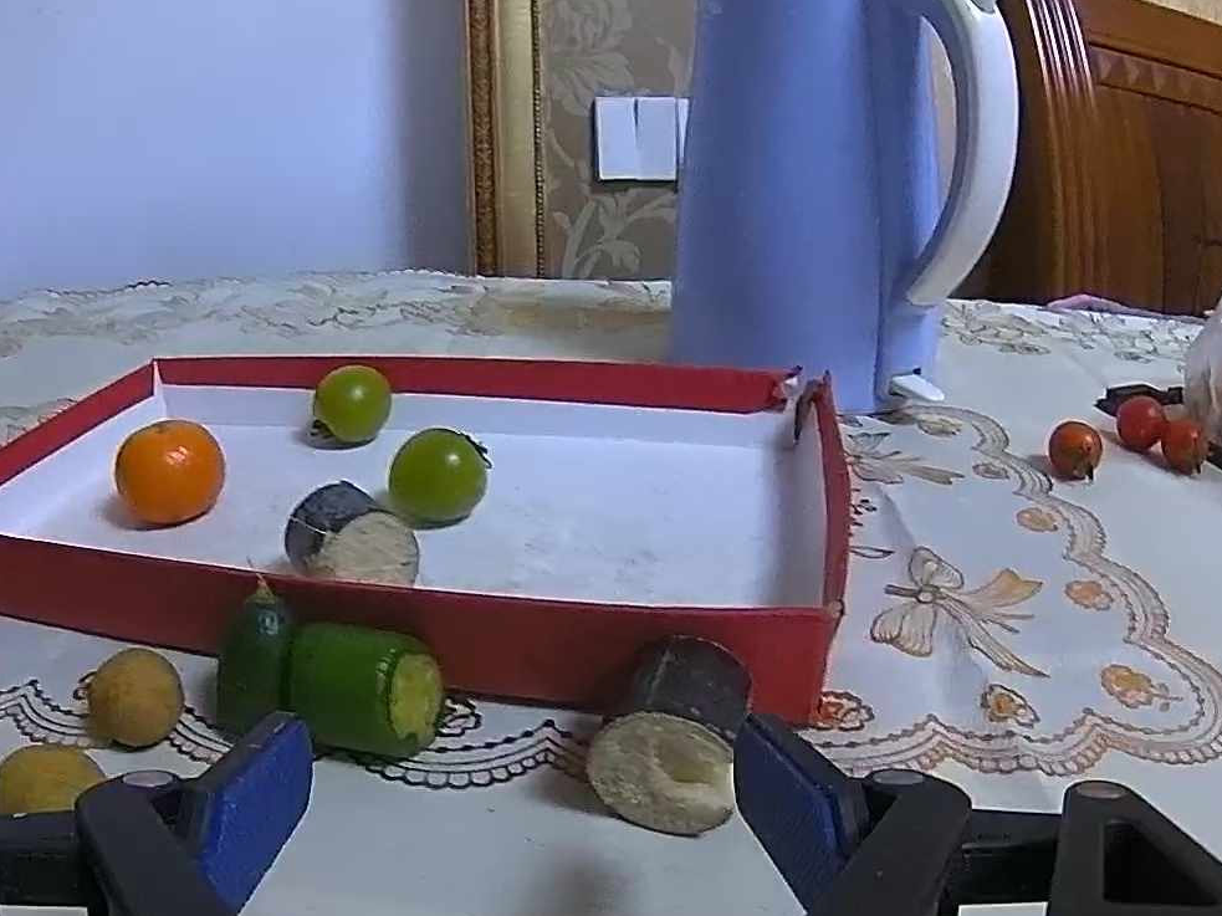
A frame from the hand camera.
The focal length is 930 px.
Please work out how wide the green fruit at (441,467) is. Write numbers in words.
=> four centimetres
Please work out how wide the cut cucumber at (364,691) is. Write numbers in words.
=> four centimetres
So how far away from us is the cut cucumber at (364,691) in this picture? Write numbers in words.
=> twenty-two centimetres
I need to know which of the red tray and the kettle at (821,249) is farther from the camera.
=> the kettle
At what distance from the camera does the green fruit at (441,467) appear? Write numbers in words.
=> thirty-three centimetres
